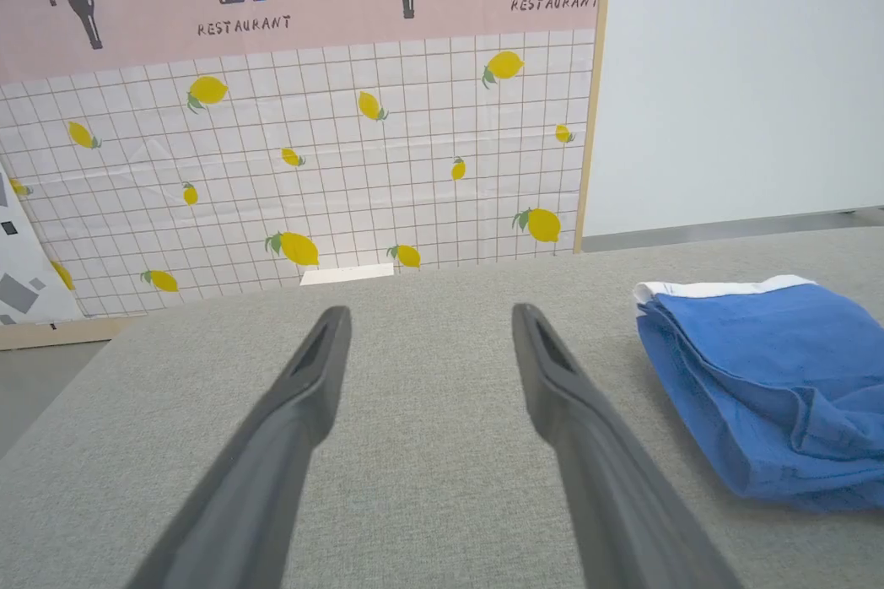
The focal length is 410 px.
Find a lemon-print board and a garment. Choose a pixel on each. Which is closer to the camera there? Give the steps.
Lemon-print board: at (260, 159), depth ≈ 86.5 cm
Garment: at (815, 407), depth ≈ 19.5 cm
Compare the depths: 19.5 < 86.5
Answer: garment
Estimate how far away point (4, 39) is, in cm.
71.9
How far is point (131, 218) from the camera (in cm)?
90.1
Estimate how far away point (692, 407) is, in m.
0.24
